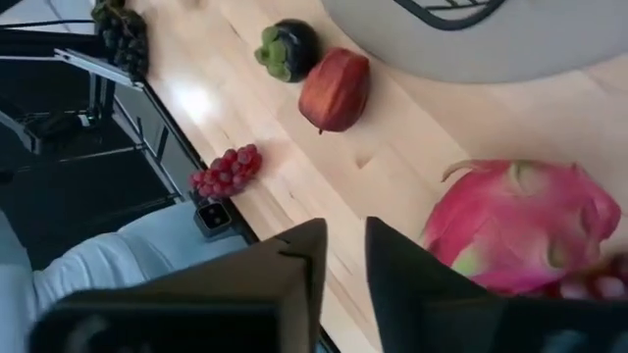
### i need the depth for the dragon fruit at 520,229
approx. 182 millimetres

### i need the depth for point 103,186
approx. 2637 millimetres

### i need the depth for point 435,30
approx. 261 millimetres

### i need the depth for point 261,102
approx. 425 millimetres

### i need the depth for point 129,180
approx. 2793 millimetres

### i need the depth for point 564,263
approx. 176 millimetres

